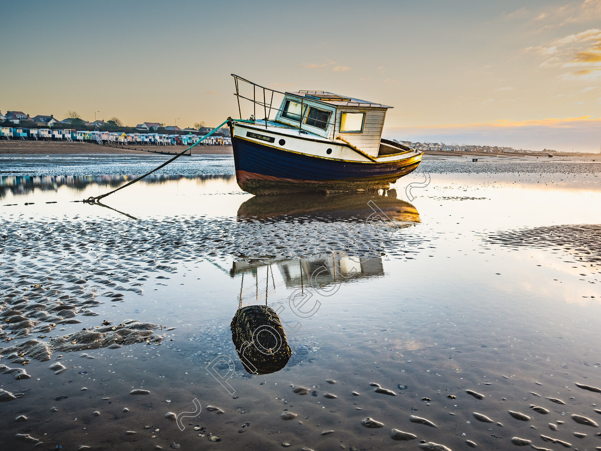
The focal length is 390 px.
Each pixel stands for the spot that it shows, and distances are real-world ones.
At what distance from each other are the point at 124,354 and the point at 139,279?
259 cm

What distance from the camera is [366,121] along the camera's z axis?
19172 millimetres

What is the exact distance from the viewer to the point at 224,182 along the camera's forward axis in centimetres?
2533

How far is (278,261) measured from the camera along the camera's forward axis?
25.7ft

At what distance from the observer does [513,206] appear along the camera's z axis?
1619 cm

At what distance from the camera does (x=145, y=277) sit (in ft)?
22.3

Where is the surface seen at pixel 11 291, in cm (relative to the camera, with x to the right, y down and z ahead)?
(-436, 100, 590)

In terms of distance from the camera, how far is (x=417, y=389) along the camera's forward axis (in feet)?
12.1

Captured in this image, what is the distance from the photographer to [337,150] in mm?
17938

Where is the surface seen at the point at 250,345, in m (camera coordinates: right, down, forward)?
(-0.54, 1.27, 4.17)

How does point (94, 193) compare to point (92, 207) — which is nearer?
point (92, 207)

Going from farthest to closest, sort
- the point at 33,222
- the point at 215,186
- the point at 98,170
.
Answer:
1. the point at 98,170
2. the point at 215,186
3. the point at 33,222

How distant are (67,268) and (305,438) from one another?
5.97 meters

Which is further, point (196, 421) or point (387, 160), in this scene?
point (387, 160)

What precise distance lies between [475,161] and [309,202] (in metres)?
62.4

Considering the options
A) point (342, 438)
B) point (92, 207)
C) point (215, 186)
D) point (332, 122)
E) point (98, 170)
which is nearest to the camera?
point (342, 438)

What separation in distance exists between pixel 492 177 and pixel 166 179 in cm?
2606

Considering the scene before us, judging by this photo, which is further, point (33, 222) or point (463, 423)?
point (33, 222)

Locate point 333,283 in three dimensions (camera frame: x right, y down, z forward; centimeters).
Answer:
(57, 99, 668)

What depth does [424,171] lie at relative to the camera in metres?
39.7

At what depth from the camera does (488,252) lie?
29.2ft

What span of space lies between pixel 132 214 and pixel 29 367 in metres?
9.73

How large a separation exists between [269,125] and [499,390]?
16.0 meters
